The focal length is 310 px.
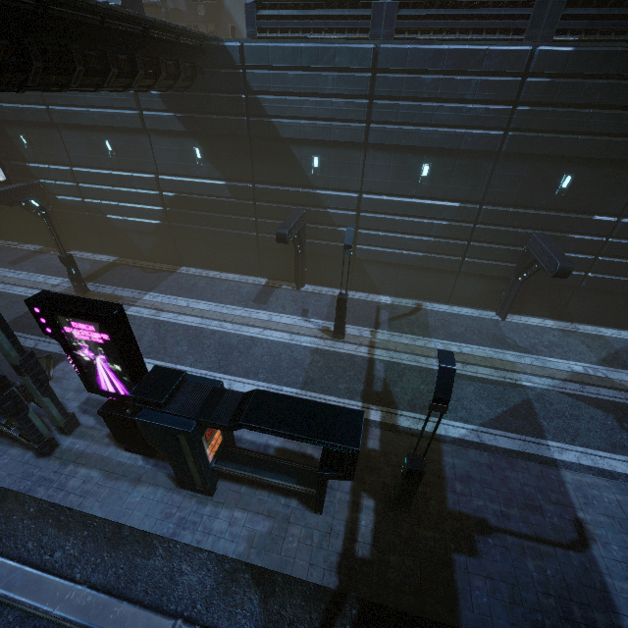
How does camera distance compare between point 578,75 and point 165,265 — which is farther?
point 165,265

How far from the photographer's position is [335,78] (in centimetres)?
1391

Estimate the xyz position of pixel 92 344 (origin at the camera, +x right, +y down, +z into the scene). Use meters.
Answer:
(-5.68, 0.79, 8.06)

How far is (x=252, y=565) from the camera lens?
8.48 meters

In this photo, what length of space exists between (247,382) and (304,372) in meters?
2.53

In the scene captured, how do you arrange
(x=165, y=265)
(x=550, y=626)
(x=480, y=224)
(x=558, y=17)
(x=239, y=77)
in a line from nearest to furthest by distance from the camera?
(x=550, y=626) < (x=558, y=17) < (x=239, y=77) < (x=480, y=224) < (x=165, y=265)

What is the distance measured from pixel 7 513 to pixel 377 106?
2038cm

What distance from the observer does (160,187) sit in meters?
19.0

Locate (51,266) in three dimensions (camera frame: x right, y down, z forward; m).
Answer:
(-17.88, -3.24, 21.39)

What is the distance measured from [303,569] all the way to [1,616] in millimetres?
8004

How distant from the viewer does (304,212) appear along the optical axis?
1731 centimetres

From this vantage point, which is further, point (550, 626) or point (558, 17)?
point (558, 17)

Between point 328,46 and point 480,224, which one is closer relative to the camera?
point 328,46

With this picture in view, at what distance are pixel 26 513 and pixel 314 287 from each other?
1581 cm

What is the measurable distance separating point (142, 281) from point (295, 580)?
18319mm

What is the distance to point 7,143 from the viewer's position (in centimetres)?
1975

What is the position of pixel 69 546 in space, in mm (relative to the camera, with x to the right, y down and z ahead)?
(-7243, 6865, 9289)

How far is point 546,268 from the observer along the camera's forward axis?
541 inches

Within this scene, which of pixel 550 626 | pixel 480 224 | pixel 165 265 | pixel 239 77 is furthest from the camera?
pixel 165 265

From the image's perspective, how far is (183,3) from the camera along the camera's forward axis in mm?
24734

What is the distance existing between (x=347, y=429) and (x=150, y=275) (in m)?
18.4

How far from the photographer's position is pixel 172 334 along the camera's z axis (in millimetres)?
16016

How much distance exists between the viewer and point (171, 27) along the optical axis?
12.1 meters
